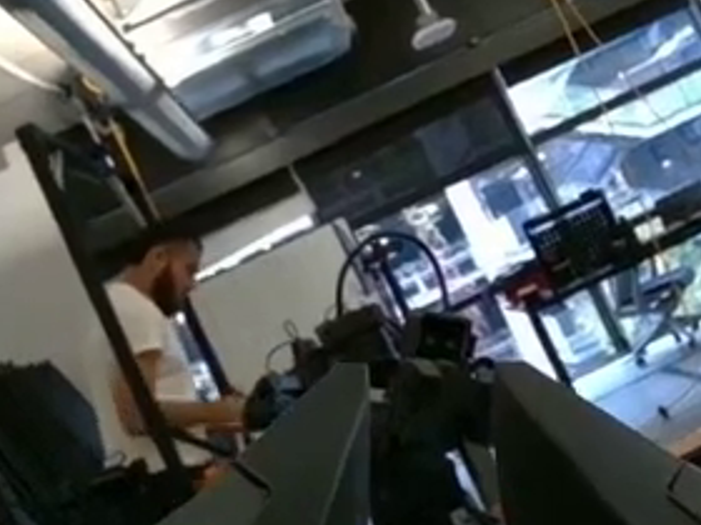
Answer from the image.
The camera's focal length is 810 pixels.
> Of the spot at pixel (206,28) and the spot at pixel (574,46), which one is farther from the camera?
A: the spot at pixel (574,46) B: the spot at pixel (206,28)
A: the spot at pixel (574,46)
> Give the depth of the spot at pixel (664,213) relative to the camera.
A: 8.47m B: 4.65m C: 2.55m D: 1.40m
B: 4.65m
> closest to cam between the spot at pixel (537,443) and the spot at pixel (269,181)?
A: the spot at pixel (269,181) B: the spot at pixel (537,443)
B: the spot at pixel (537,443)
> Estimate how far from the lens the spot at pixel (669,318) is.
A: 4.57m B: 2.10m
A: 4.57m
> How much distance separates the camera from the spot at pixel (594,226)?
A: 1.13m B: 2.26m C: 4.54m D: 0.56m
C: 4.54m
